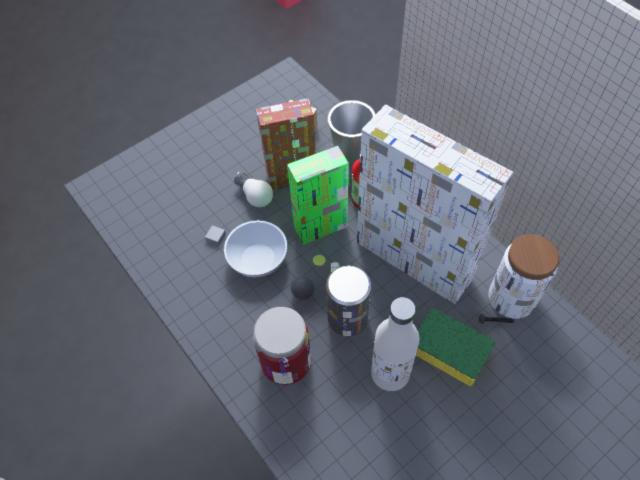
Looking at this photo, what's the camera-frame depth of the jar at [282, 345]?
Around 87.4 cm
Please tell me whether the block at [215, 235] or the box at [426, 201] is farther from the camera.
The block
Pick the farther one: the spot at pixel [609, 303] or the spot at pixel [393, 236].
The spot at pixel [609, 303]
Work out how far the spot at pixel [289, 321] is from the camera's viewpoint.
Around 89.2 cm
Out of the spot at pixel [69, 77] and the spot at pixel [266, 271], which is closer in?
The spot at pixel [266, 271]
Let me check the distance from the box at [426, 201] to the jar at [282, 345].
Around 28.3 cm
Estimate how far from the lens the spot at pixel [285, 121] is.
Around 102.0 cm
